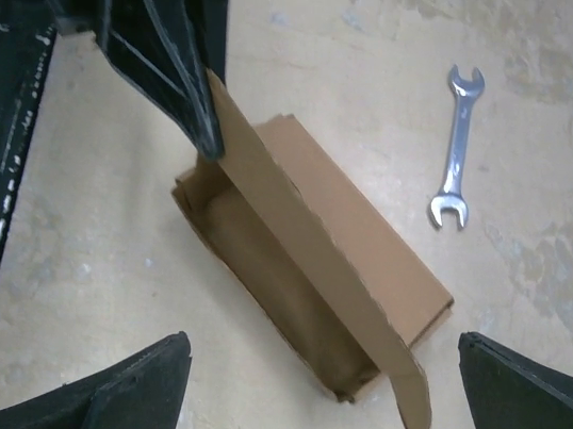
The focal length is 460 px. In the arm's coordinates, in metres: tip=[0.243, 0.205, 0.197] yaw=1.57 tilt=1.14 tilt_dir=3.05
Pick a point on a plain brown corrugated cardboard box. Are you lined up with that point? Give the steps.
Plain brown corrugated cardboard box: pixel (349, 293)
Spot straight below the gripper: (278, 370)
Error right in the picture ≈ 0.025 m
Error up in the picture ≈ 0.030 m
Picture right, in the arm's axes = (cos(yaw), sin(yaw)) = (cos(1.57), sin(1.57)) = (0.001, 1.000)
Picture up, in the arm's axes = (-sin(yaw), cos(yaw)) = (-1.000, 0.001)
Move = error right × picture right + error up × picture up = 0.025 × (0.001, 1.000) + 0.030 × (-1.000, 0.001) = (-0.030, 0.025) m
New position = tip + move = (0.243, 0.205) + (-0.030, 0.025) = (0.213, 0.230) m
Length of the move = √((-0.030)² + 0.025²) = 0.039 m
Lined up (within 0.02 m)? 0.039 ≥ 0.02, so no
